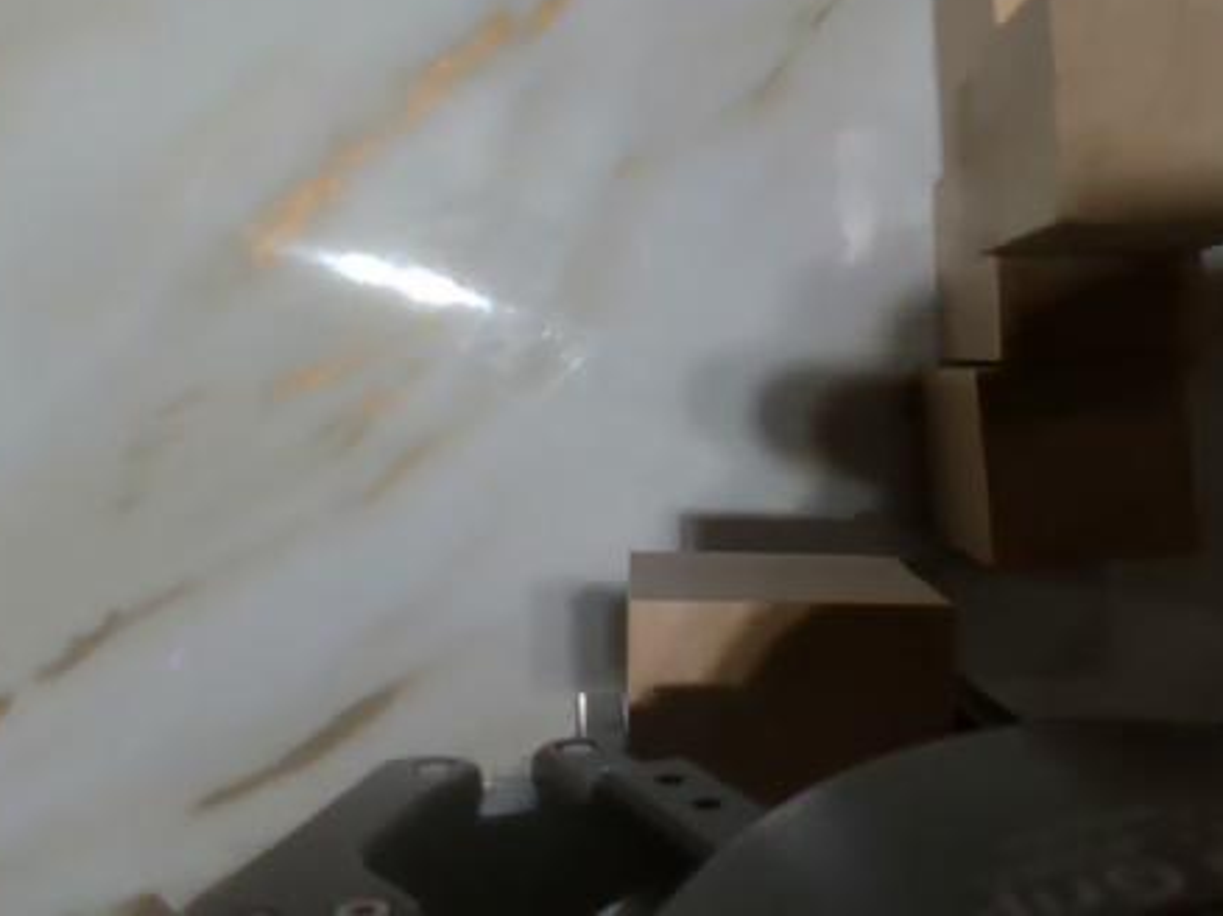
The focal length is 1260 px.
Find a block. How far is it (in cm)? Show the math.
Pixel: (1059, 442)
Endpoints: (931, 467), (1190, 467)
Span in pixels = 1190 − 931 = 259 px
Real span ≈ 6.2 cm
Depth = focal length × real span / span in pixels = 1260 × 6.2 / 259 = 30.2 cm
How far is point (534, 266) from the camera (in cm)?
35.0
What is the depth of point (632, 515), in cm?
35.5
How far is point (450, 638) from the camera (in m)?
0.359
